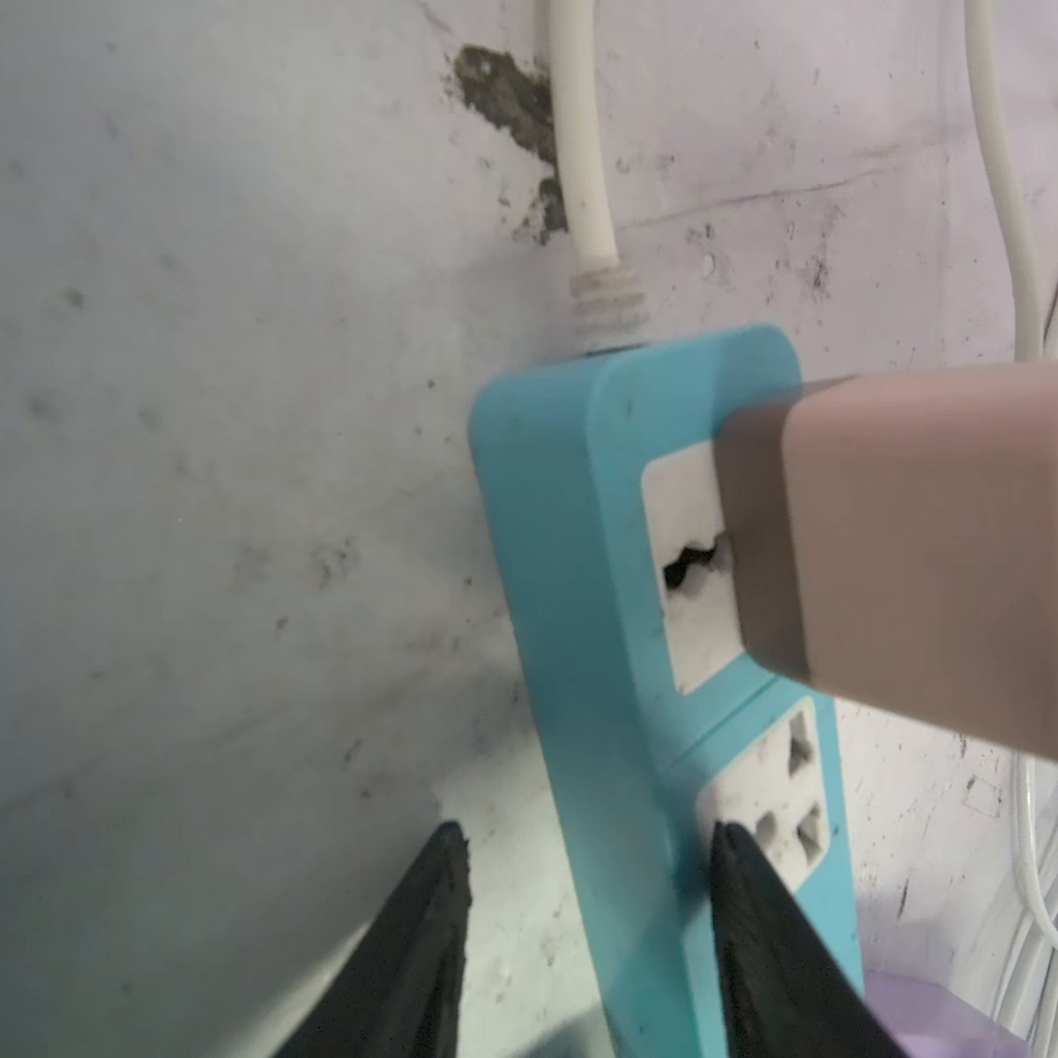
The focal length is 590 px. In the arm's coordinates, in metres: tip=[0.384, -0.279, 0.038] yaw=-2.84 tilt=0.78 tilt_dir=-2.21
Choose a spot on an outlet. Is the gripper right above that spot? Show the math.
Outlet: at (681, 482)
Where the gripper would land: (523, 811)
Error right in the picture ~ 0.006 m
Error up in the picture ~ 0.057 m
Picture right, in the arm's axes = (cos(yaw), sin(yaw)) = (cos(-2.84), sin(-2.84)) = (-0.955, -0.297)
Picture up, in the arm's axes = (-sin(yaw), cos(yaw)) = (0.297, -0.955)
Move = error right * picture right + error up * picture up = 0.006 * (-0.955, -0.297) + 0.057 * (0.297, -0.955) = (0.011, -0.056) m
New position = tip + move = (0.384, -0.279) + (0.011, -0.056) = (0.395, -0.335) m
Distance to move = sqrt(0.011**2 + (-0.056)**2) = 0.057 m
Lined up (within 0.02 m)? 0.057 >= 0.02, so no
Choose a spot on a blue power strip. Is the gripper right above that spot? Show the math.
Blue power strip: at (575, 424)
Where the gripper would land: (523, 811)
Error right in the picture ~ -0.011 m (as if seen from straight overhead; perspective puts the point's pixel right of the landing spot)
Error up in the picture ~ 0.063 m
Picture right, in the arm's axes = (cos(yaw), sin(yaw)) = (cos(-2.84), sin(-2.84)) = (-0.955, -0.297)
Picture up, in the arm's axes = (-sin(yaw), cos(yaw)) = (0.297, -0.955)
Move = error right * picture right + error up * picture up = -0.011 * (-0.955, -0.297) + 0.063 * (0.297, -0.955) = (0.029, -0.057) m
New position = tip + move = (0.384, -0.279) + (0.029, -0.057) = (0.413, -0.336) m
Distance to move = sqrt(0.029**2 + (-0.057)**2) = 0.064 m
Lined up (within 0.02 m)? 0.064 >= 0.02, so no
